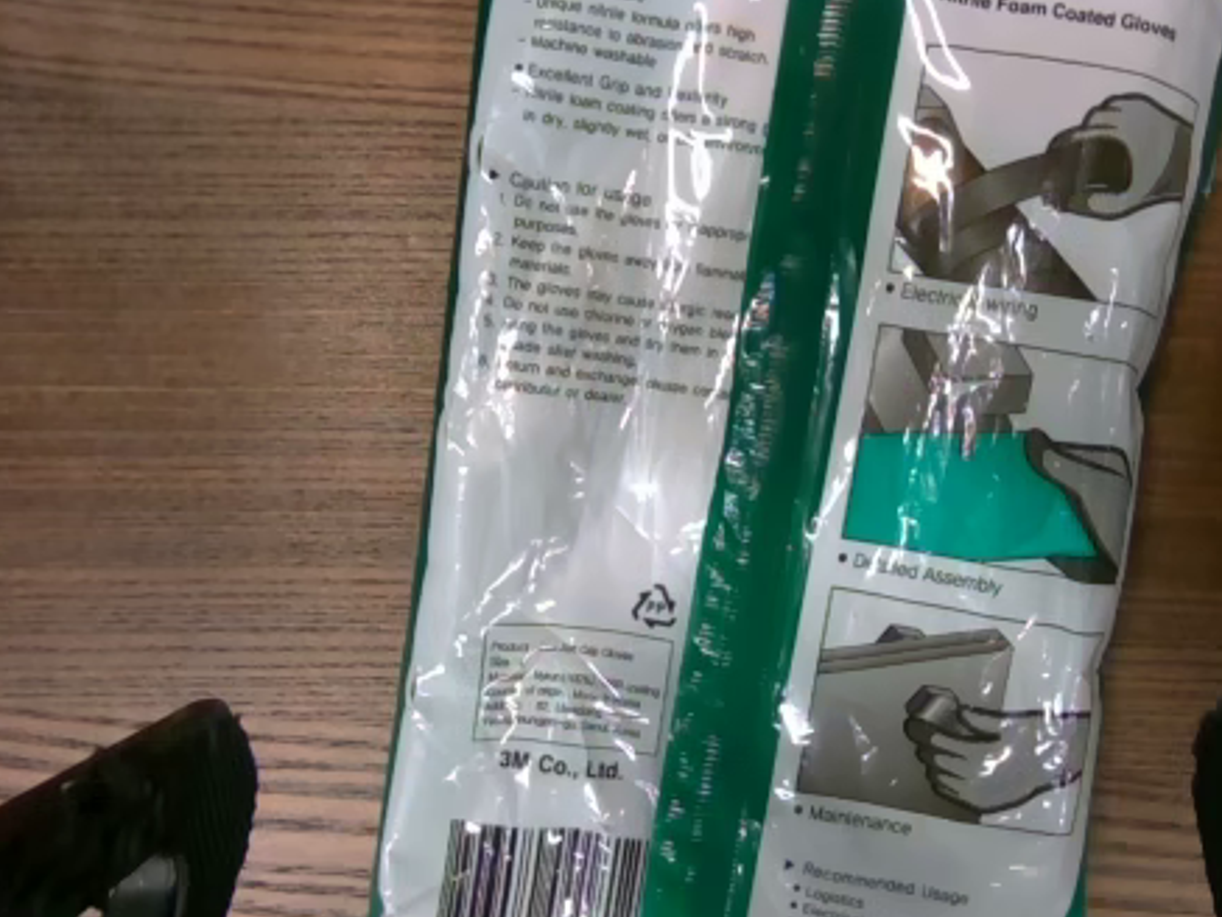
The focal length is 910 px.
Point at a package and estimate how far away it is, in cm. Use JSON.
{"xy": [840, 149], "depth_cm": 15.5}
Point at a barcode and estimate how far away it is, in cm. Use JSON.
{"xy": [535, 879], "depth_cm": 16.6}
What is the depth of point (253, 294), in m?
0.17
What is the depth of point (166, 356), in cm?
17.2
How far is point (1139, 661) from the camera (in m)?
0.18
